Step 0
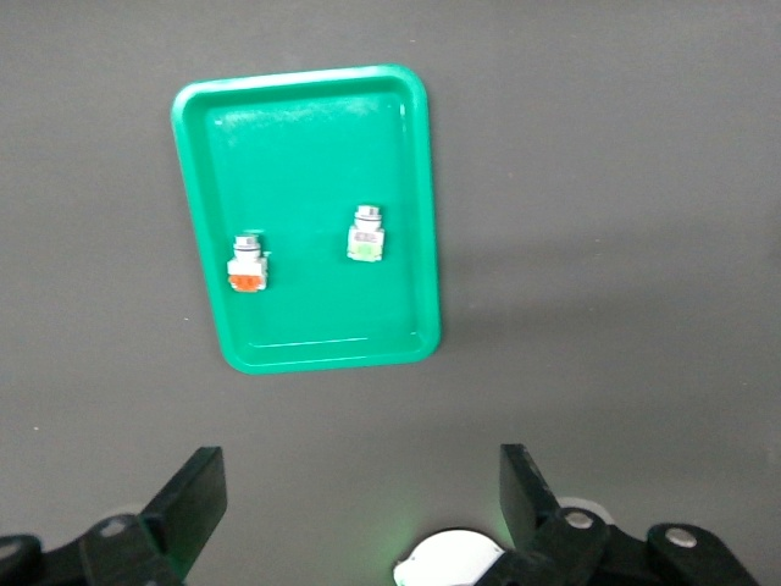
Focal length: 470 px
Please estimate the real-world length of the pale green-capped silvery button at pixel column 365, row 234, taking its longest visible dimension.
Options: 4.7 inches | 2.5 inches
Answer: 2.5 inches
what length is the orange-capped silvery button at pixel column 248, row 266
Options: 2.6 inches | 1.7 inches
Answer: 2.6 inches
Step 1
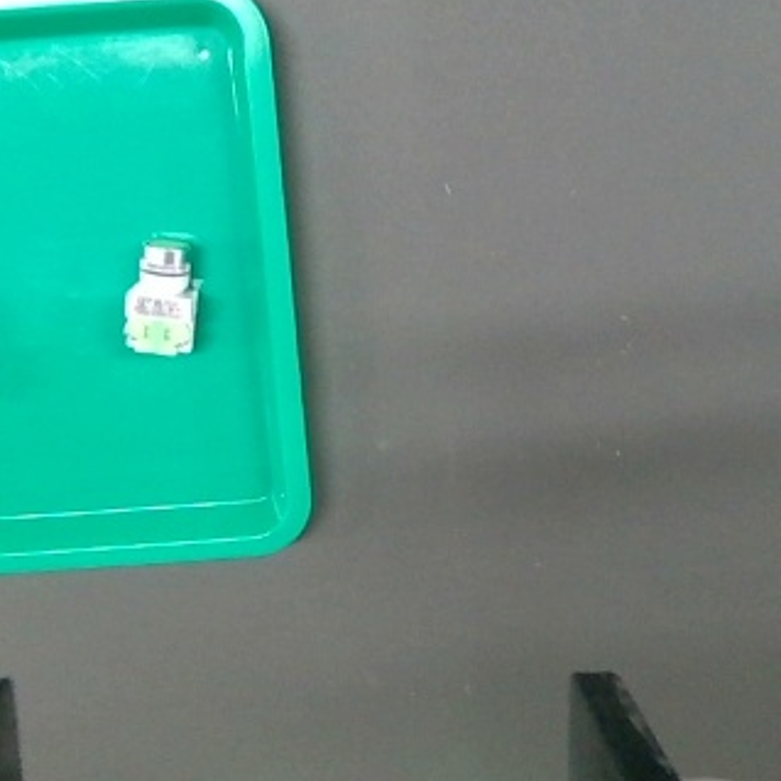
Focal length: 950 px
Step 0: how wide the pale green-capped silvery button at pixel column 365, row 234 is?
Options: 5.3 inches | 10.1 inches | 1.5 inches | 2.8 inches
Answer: 1.5 inches
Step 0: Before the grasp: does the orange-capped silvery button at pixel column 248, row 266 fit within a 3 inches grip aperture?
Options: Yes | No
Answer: Yes
